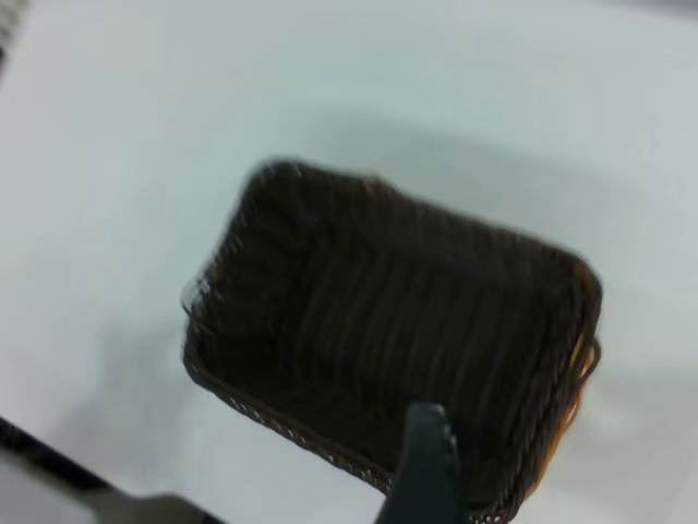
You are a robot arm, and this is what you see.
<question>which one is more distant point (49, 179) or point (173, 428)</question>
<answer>Point (49, 179).</answer>
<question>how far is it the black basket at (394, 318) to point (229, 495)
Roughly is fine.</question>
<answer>Looks like 0.24 meters.</answer>
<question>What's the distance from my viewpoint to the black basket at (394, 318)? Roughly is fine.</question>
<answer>I'd say 0.61 meters.</answer>
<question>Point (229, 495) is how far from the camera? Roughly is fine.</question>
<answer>0.65 meters.</answer>
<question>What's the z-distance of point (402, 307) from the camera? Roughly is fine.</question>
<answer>0.61 meters, roughly.</answer>
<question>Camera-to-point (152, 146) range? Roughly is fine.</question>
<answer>Roughly 0.76 meters from the viewpoint.</answer>
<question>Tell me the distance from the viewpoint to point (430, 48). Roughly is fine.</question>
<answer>Approximately 0.67 meters.</answer>
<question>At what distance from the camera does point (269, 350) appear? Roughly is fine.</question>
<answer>Somewhere near 0.64 meters.</answer>
